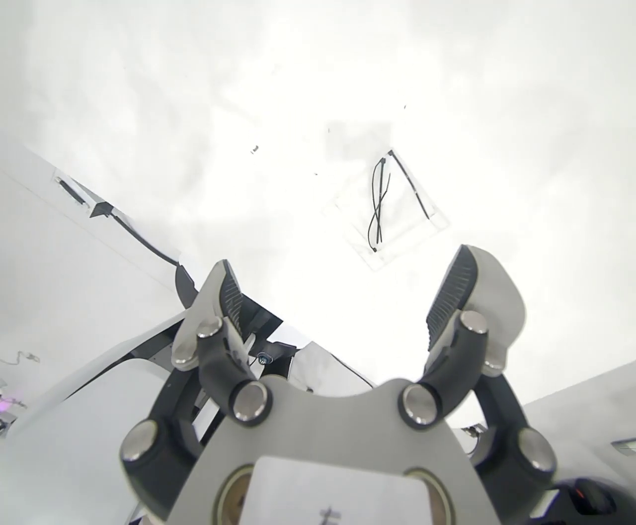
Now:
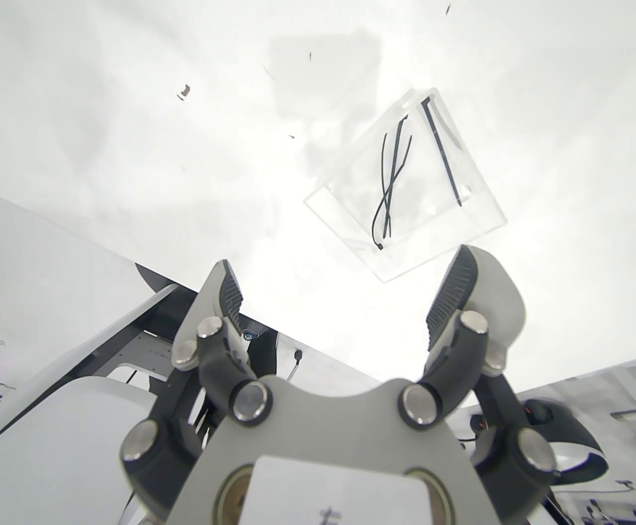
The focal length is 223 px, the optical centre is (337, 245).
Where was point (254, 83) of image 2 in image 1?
[294, 144]
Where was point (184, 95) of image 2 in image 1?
[254, 151]
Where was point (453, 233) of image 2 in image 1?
[426, 240]
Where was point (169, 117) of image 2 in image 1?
[242, 163]
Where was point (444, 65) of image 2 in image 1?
[404, 133]
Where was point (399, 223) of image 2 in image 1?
[387, 232]
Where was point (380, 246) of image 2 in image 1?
[375, 250]
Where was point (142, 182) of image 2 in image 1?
[216, 203]
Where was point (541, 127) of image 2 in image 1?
[470, 166]
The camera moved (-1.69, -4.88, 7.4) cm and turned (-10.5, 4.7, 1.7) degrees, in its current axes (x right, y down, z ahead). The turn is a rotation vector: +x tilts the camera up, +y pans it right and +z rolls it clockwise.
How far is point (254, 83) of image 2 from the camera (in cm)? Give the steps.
Same point in image 1: (294, 144)
Lens distortion: small
Corrected for the turn = (294, 144) rotated by (10.5, -4.7, -1.7) degrees = (265, 89)
Disparity in x = 265 - 254 = 11 px
Pixels from centre = 265 - 337 = -72 px
Depth = (focal length * move right - pixels from centre * move ahead) / disparity = (223 * (-1.69) - (-72) * 7.4) / 11 = (-376.87 - (-532.8)) / 11 = 155.93 / 11 = 14.2 cm
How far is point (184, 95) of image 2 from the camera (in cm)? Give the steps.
Same point in image 1: (254, 151)
Lens distortion: small
Corrected for the turn = (254, 151) rotated by (10.5, -4.7, -1.7) degrees = (218, 97)
Disparity in x = 218 - 184 = 34 px
Pixels from centre = 218 - 337 = -119 px
Depth = (focal length * move right - pixels from centre * move ahead) / disparity = (223 * (-1.69) - (-119) * 7.4) / 34 = (-376.87 - (-880.6)) / 34 = 503.73 / 34 = 14.8 cm
